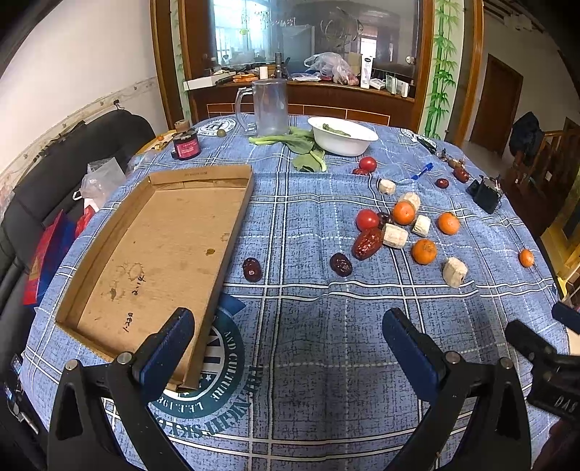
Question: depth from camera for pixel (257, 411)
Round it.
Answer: Pixel (257, 411) has a depth from the camera of 0.14 meters.

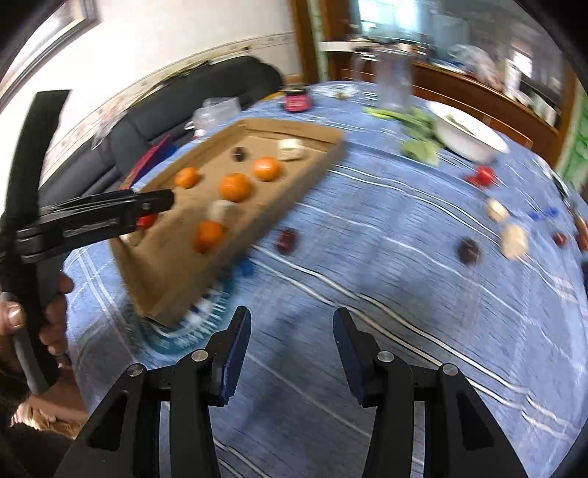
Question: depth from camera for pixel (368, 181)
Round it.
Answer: Pixel (368, 181) has a depth from the camera of 0.25 meters.

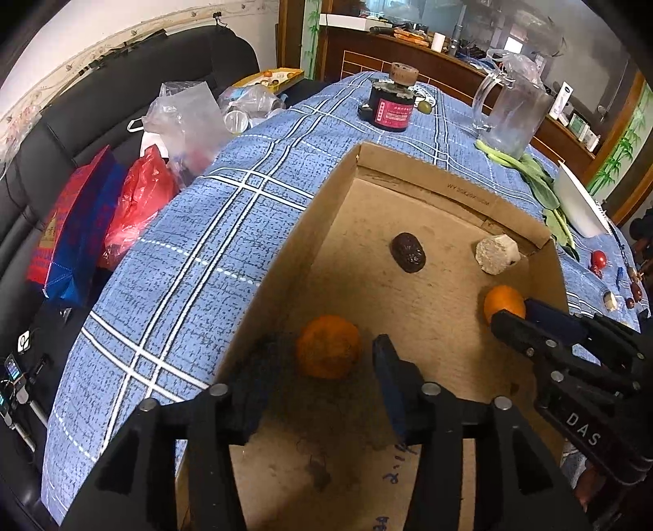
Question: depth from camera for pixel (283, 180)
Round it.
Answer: Pixel (283, 180) has a depth from the camera of 0.19 meters.

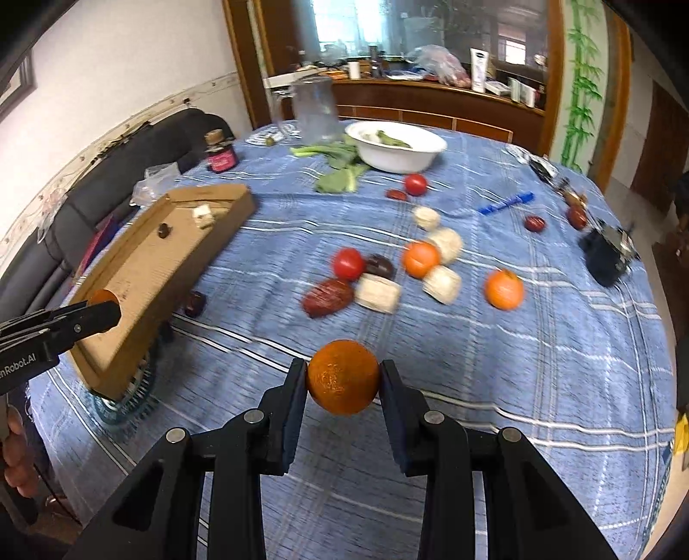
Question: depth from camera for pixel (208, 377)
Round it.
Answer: Pixel (208, 377) has a depth from the camera of 0.19 meters.

